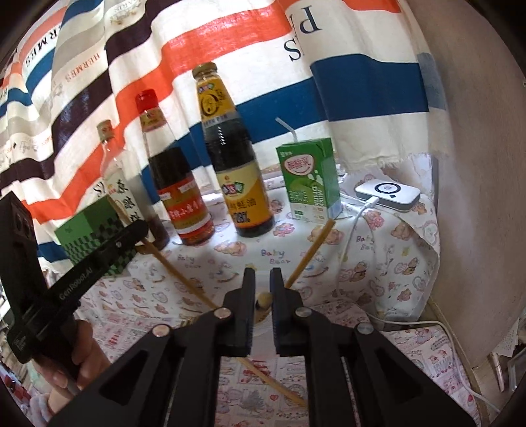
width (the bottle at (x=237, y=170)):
56 mm
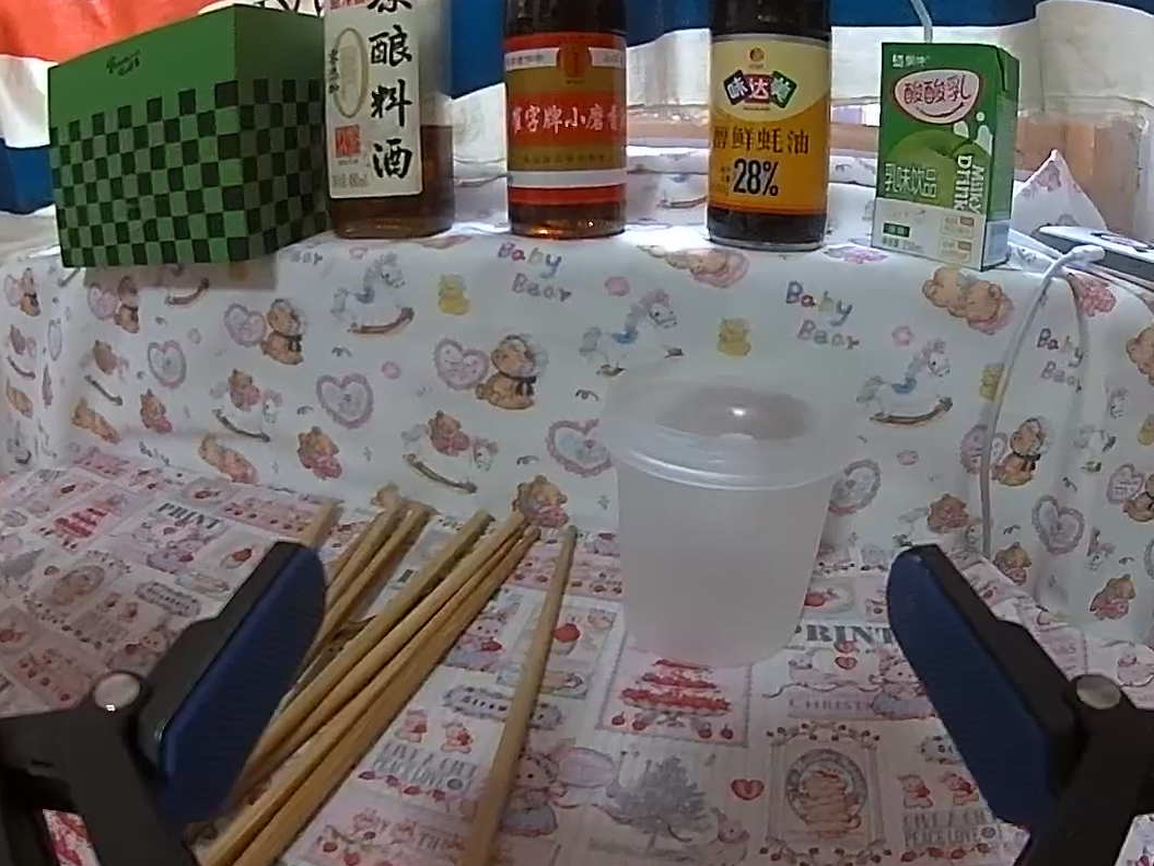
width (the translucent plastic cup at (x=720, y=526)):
77 mm
